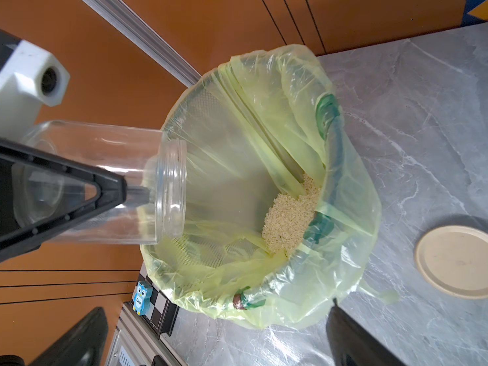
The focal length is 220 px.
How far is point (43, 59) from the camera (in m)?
0.156
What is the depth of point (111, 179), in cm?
13.0
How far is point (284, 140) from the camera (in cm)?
28.0
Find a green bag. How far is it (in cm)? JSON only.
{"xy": [257, 119], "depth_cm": 27.9}
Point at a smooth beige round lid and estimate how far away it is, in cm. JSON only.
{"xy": [463, 261], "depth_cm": 26.8}
